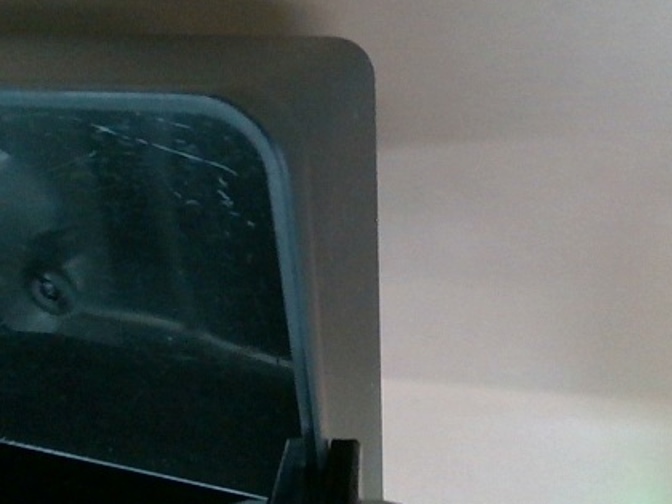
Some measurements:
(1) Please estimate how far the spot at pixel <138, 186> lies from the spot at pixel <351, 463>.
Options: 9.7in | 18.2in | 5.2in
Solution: 5.2in
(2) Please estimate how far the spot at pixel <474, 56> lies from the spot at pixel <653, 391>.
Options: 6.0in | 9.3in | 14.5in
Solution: 9.3in
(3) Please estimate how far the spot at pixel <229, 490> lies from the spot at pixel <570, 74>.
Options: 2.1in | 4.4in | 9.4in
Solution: 9.4in
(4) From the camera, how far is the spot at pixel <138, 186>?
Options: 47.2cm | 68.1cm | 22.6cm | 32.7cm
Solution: 22.6cm
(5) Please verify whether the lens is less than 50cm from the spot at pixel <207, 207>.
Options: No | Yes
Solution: Yes
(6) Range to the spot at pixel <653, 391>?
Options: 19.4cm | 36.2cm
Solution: 36.2cm
